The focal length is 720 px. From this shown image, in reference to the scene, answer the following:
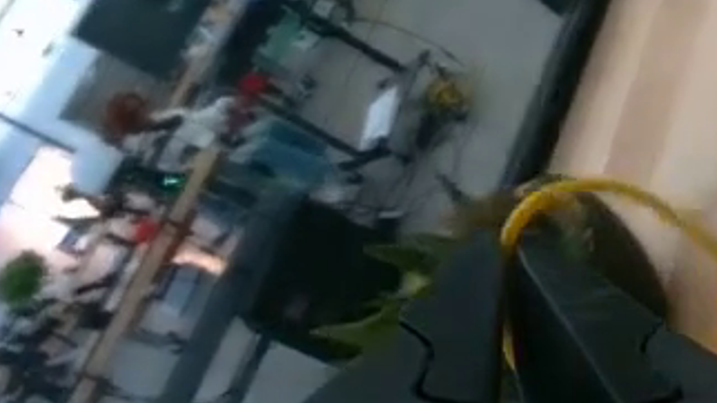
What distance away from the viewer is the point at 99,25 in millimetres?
3100

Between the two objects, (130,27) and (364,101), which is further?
(364,101)

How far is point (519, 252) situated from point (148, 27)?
326.4 centimetres

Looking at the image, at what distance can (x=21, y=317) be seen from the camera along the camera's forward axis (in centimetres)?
317.7

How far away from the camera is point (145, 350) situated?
301.4 centimetres

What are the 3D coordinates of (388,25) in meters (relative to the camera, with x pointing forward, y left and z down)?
(4.152, -0.179, -1.028)

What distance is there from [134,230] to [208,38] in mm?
871

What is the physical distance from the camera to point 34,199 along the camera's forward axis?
3.65m

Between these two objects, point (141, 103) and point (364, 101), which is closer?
point (141, 103)

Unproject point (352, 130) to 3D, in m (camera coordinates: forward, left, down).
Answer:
(3.806, 0.022, -0.379)

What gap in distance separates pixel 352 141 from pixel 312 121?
0.32 m

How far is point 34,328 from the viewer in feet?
10.42

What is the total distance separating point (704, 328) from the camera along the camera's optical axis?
0.26m

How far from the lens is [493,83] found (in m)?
2.73

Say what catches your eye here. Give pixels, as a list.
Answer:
- yellow band [713,250]

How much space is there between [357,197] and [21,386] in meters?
1.60

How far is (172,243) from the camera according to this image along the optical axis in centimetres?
301.3

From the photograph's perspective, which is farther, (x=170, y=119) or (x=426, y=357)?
(x=170, y=119)
